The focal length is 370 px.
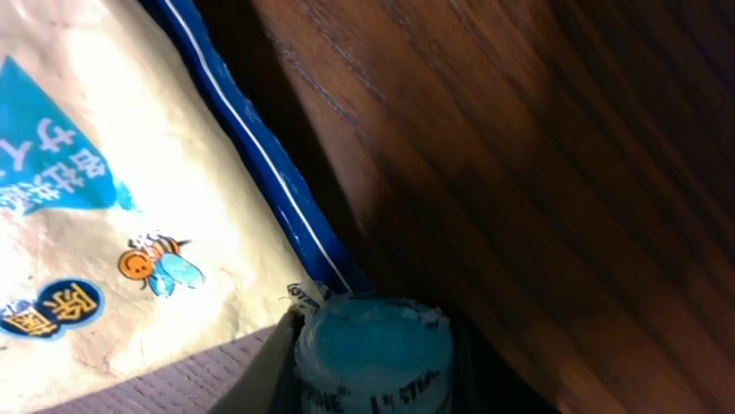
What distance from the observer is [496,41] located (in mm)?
78

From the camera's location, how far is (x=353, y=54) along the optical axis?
0.262 ft

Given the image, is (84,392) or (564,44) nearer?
(564,44)

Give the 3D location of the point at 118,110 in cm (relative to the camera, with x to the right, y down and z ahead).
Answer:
(-4.7, -1.8, 7.1)

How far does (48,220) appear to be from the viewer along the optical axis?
7.7 centimetres

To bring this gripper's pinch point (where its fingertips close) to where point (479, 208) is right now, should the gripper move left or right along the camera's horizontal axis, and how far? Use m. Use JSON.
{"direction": "right", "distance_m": 0.028}

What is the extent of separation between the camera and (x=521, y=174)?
0.09 meters

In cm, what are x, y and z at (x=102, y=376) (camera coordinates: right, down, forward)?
(-6.8, 4.5, 9.6)

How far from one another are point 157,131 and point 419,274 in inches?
2.63

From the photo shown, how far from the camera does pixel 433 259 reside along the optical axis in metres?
0.09

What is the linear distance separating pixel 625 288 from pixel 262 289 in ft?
0.30

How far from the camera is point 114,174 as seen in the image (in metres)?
0.08

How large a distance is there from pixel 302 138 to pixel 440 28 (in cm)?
3.8

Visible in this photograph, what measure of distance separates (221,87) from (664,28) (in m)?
0.09

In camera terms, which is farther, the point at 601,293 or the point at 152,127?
the point at 601,293

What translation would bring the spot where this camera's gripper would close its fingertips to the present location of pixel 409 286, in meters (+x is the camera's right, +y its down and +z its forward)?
(0.012, -0.014, 0.000)

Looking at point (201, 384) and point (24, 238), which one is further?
point (201, 384)

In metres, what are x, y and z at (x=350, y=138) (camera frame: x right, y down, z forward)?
(-0.003, -0.015, 0.085)

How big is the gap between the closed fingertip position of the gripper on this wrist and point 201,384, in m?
0.05

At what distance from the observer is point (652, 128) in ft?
0.27

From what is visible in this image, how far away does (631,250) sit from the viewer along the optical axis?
0.09m

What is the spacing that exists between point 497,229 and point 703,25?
0.06m

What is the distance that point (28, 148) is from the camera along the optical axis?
69 millimetres

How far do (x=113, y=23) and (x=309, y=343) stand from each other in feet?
0.23
